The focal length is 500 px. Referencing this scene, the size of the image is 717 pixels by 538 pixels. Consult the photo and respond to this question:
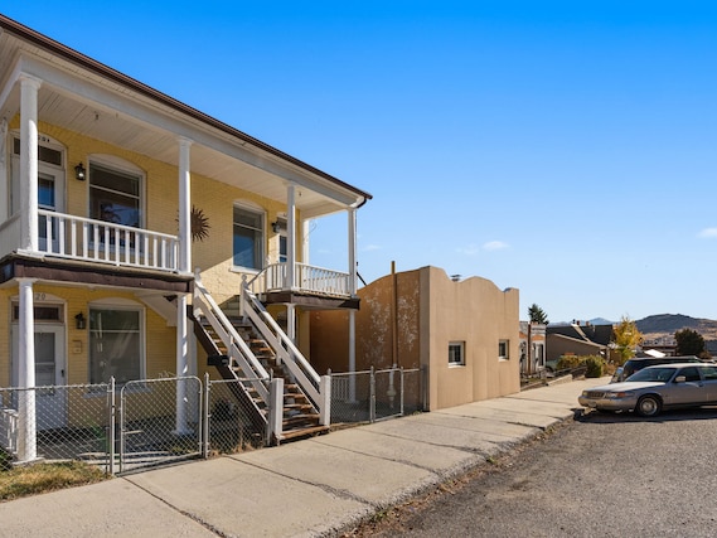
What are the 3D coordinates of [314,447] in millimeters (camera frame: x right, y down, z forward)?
(-786, 3184, 8913)

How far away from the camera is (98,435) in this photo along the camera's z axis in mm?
9661

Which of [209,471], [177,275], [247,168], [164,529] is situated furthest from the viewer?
[247,168]

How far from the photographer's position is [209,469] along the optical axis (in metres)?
7.44

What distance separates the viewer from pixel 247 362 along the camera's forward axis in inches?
388

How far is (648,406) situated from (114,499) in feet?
41.3

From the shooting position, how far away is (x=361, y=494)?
643 centimetres

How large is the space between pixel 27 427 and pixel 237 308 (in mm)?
6505

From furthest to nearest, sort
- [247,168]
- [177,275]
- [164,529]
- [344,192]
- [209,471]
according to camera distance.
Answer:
1. [344,192]
2. [247,168]
3. [177,275]
4. [209,471]
5. [164,529]

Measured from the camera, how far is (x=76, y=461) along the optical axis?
7.61 m

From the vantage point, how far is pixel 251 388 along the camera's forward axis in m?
9.91

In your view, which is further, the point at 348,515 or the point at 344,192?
the point at 344,192

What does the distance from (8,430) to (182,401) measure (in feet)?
9.19

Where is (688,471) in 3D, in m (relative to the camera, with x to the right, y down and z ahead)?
(5.06, 3.11, 7.75)

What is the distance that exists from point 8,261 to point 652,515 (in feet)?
31.6

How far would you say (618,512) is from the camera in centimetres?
598

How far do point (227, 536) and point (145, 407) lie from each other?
7095 millimetres

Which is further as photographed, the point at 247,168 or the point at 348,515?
the point at 247,168

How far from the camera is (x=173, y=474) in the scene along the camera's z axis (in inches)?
282

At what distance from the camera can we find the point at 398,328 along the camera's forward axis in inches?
570

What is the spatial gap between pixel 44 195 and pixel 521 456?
413 inches

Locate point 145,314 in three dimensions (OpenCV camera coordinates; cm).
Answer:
(-497, 106, 1163)

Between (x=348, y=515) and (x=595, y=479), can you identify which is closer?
(x=348, y=515)
